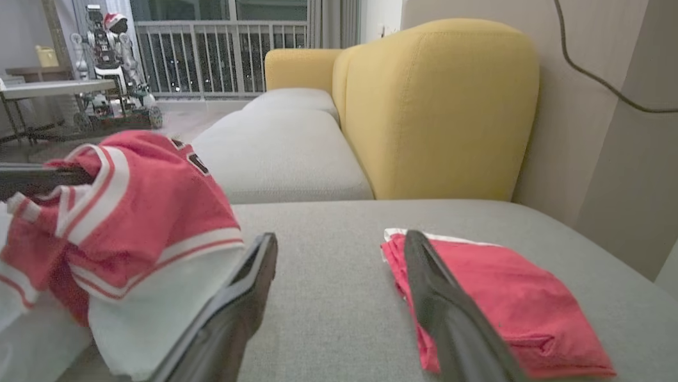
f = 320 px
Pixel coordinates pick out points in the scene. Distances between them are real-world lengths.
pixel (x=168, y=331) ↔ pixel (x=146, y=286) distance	3.9 cm
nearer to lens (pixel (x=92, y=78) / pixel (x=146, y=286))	pixel (x=146, y=286)
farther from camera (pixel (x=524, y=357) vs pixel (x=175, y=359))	pixel (x=524, y=357)
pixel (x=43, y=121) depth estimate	279.7 cm
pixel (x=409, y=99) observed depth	64.8 cm
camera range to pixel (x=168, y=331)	23.7 cm
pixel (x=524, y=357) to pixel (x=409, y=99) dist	52.3 cm
